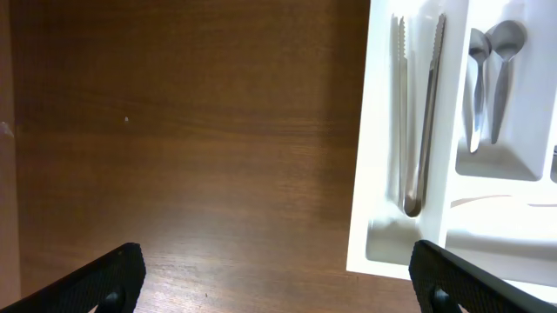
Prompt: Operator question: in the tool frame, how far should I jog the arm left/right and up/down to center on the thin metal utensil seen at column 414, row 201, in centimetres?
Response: Go 16.1 cm right and 12.2 cm down.

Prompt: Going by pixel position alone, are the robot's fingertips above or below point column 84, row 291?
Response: The robot's fingertips appear above point column 84, row 291 in the photo.

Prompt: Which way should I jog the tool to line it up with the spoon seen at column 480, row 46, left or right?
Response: The spoon seen at column 480, row 46? right.

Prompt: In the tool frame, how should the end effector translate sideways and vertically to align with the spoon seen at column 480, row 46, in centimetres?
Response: Move the gripper 21.9 cm right and 4.7 cm up.

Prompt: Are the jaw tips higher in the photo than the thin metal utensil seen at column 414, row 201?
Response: No.

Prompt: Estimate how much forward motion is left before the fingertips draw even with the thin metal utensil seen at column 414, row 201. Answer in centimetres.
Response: 20.7 cm ahead.

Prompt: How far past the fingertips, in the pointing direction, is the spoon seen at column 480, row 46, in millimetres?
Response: 255 mm along the approach axis.

